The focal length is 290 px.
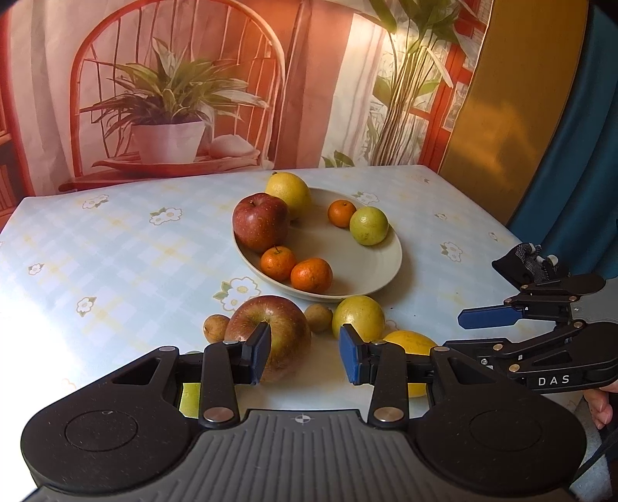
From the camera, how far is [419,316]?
0.949 feet

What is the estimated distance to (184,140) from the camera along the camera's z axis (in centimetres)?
47.4

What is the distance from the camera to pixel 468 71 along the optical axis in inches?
21.37

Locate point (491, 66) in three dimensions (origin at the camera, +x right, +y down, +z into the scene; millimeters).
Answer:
(499, -516, 509)

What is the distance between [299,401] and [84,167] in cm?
56.4

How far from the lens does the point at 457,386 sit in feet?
0.22

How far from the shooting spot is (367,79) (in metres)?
0.52

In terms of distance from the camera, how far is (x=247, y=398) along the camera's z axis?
0.666ft

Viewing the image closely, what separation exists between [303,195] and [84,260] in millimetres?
276

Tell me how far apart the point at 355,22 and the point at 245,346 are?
59.0 cm

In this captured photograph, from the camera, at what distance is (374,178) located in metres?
0.53

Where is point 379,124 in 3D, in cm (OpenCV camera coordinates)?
(17.8, -31.9, 60.6)

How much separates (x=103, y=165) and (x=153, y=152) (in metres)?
0.11

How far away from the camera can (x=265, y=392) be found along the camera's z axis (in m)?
0.21

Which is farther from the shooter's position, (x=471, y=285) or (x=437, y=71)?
(x=437, y=71)

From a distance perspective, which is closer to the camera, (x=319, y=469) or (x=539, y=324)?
(x=319, y=469)

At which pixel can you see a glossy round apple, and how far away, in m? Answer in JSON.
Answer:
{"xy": [289, 334], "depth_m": 0.188}

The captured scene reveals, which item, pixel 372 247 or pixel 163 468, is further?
pixel 372 247
